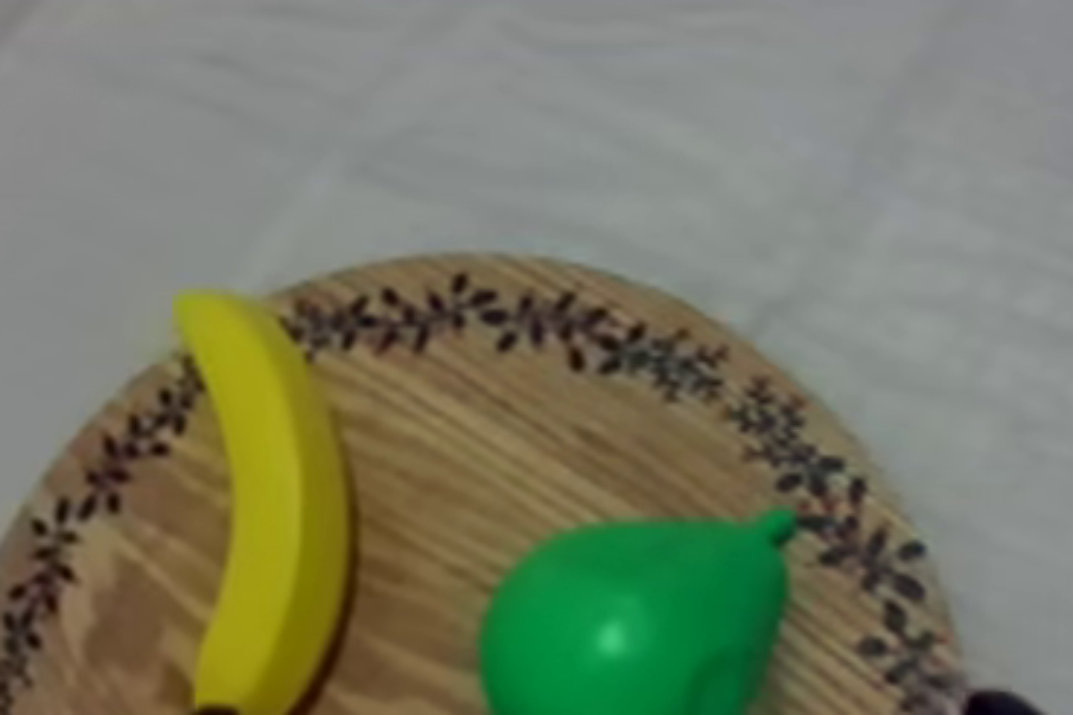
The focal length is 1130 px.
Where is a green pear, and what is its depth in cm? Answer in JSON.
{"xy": [634, 658], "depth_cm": 26.3}
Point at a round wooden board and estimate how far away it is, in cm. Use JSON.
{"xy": [485, 383], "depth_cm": 35.9}
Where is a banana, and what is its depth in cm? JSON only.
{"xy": [281, 544], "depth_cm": 31.2}
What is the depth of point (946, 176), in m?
0.37
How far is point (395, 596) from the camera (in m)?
0.34
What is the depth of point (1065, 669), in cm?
30.4
